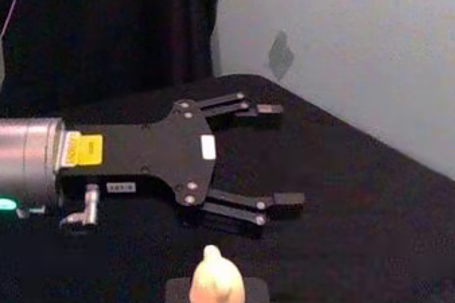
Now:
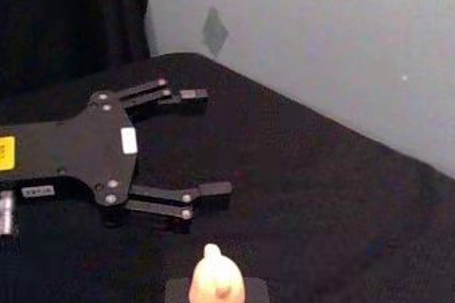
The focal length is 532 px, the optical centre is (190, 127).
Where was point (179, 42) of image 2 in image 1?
[244, 64]
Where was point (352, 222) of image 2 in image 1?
[413, 250]
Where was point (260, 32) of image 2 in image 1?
[327, 59]
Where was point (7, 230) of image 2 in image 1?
[92, 220]
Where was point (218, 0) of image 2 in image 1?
[287, 26]
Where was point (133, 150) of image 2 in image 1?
[212, 156]
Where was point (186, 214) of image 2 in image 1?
[259, 220]
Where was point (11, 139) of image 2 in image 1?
[99, 137]
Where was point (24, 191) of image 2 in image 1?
[109, 186]
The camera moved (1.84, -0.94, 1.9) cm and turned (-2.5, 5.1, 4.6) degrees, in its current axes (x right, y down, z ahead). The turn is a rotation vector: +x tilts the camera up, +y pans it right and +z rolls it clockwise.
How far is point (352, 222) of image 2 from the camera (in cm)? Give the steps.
Same point in image 1: (413, 250)
Lens distortion: small
Without the rotation = (413, 250) rotated by (2.5, -5.1, -4.6) degrees = (365, 207)
Shift in y = 207 - 222 = -15 px
Pixels from centre = 207 - 127 = 80 px
Depth = (focal length × move down - pixels from centre × move ahead) / shift = (532 × (-0.94) - 80 × 1.9) / (-15) = (-500.08 - 152) / (-15) = -652.08 / (-15) = 43.5 cm
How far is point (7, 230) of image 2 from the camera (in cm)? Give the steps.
Same point in image 1: (92, 220)
Lens distortion: small
Without the rotation = (92, 220) rotated by (2.5, -5.1, -4.6) degrees = (50, 207)
Shift in x = 50 - 7 = 43 px
Pixels from centre = 50 - 190 = -140 px
Depth = (focal length × move right - pixels from centre × move ahead) / shift = (532 × 1.84 - (-140) × 1.9) / 43 = (978.88 - (-266)) / 43 = 1244.88 / 43 = 29.0 cm
